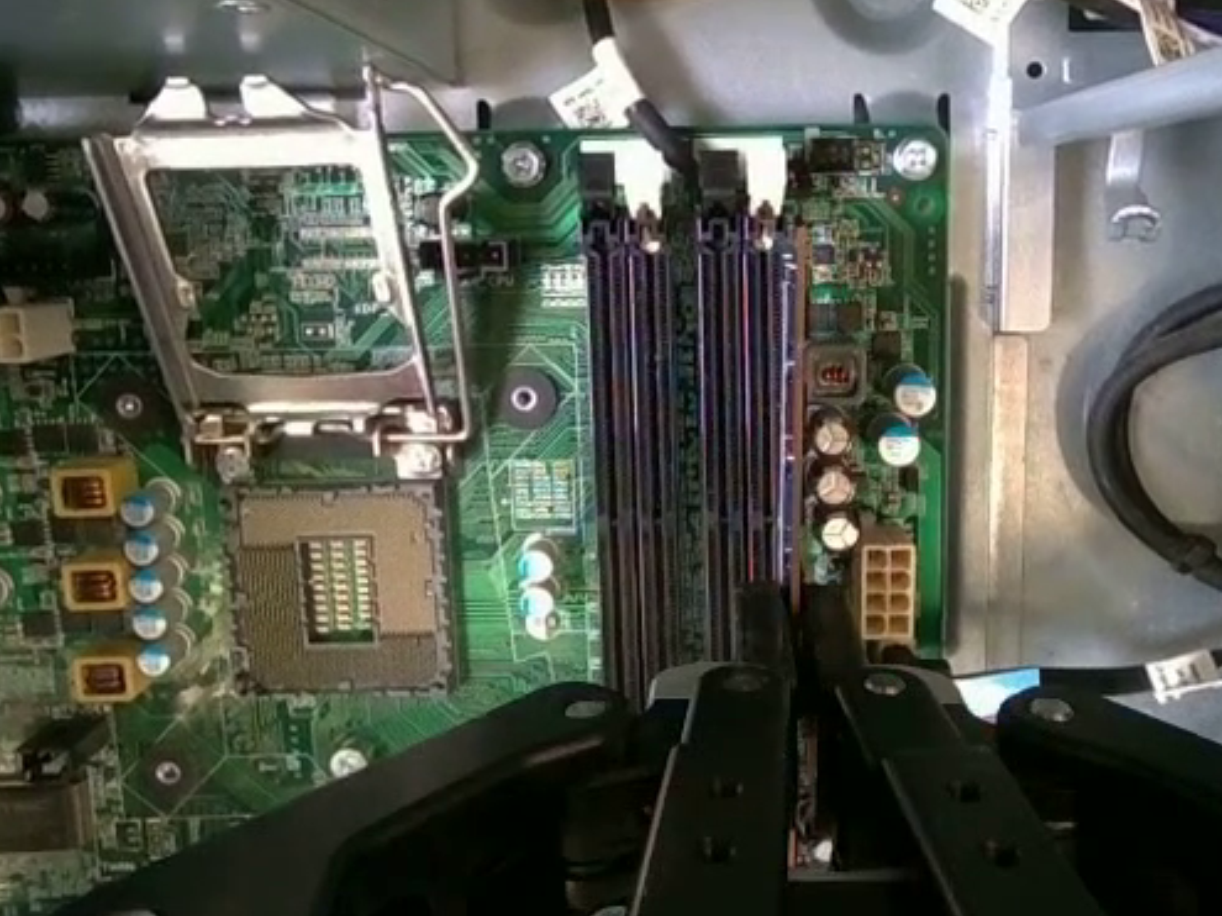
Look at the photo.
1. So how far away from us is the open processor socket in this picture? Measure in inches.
7.4 inches.
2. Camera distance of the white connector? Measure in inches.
7.1 inches.
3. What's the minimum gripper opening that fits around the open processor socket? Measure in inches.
1.6 inches.
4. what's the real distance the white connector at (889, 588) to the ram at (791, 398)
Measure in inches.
1.6 inches.
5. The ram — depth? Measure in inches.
7.0 inches.
